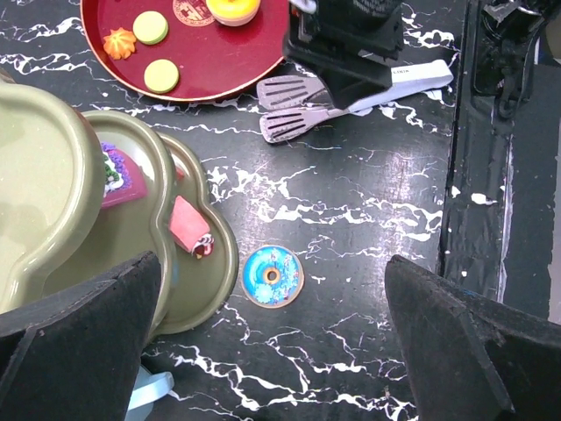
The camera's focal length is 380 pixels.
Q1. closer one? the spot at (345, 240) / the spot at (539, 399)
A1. The spot at (539, 399)

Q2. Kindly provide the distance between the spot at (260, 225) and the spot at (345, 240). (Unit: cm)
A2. 10.2 centimeters

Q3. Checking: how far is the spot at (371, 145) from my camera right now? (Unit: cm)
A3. 46.5 centimeters

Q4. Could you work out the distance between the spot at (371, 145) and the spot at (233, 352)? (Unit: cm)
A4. 29.5 centimeters

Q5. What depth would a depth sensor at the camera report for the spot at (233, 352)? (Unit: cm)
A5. 43.4 centimeters

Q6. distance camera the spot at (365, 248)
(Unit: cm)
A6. 44.5 centimeters

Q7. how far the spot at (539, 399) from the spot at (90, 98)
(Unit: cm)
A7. 55.3 centimeters

